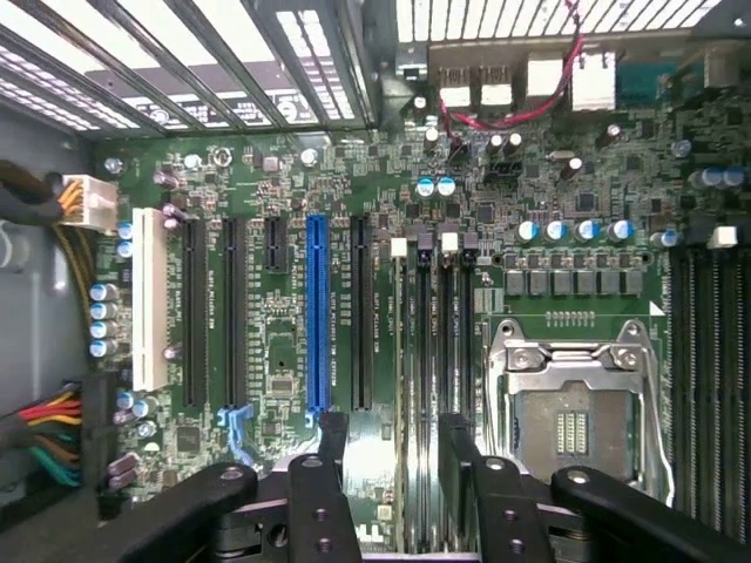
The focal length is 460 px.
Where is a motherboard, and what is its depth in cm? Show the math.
Pixel: (394, 280)
Opposite edges: (100, 359), (673, 316)
Size in the image = sqrt((673 - 100)^2 + (359 - 316)^2) = 575 px
True size ≈ 27.5 cm
Distance from the camera = focal length * true size / size in the image = 460 * 27.5 / 575 = 22.0 cm
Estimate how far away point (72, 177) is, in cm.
20.9
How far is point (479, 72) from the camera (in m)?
0.201
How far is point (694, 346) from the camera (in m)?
0.206
